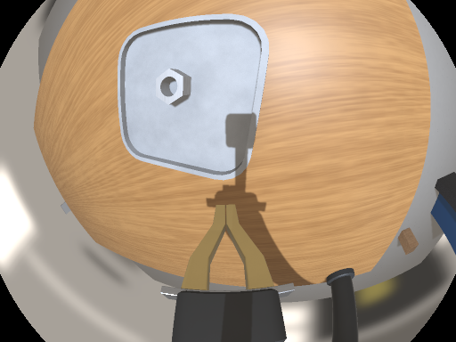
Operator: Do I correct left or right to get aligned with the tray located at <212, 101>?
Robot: left
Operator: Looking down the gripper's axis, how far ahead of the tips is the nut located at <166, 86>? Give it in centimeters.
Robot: 7.6
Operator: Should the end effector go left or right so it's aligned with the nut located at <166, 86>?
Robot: left
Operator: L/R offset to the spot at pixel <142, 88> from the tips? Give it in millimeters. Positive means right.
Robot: -117
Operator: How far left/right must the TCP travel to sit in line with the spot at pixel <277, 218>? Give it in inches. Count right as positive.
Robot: +3.3
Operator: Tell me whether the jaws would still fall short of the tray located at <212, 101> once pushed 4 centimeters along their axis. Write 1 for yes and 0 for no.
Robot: 1
